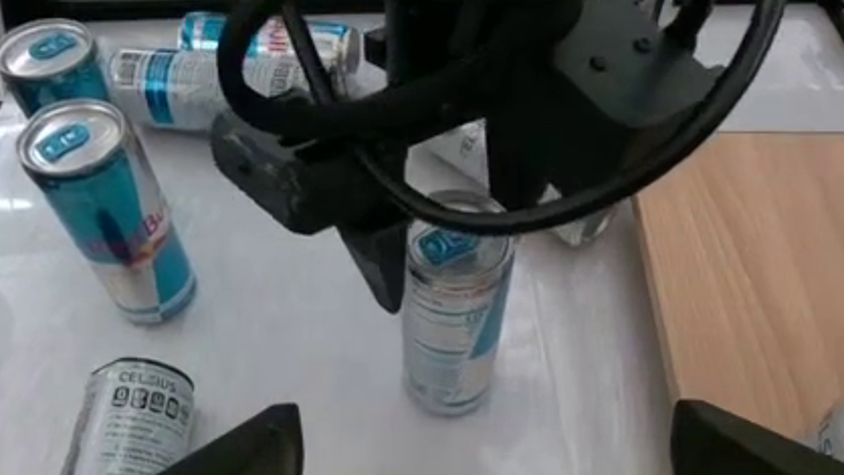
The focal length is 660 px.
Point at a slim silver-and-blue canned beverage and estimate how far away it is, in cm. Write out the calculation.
Location: (49, 69)
Edge pixels: (3, 75), (96, 55)
Size in the image = sqrt((96 - 3)**2 + (75 - 55)**2) = 95 px
True size ~ 4.8 cm
Depth = focal length * true size / size in the image = 660 * 4.8 / 95 = 33.3 cm
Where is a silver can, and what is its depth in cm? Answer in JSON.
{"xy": [134, 423], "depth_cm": 32.3}
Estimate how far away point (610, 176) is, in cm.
18.7
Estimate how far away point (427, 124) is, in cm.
20.7
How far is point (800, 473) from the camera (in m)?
0.077
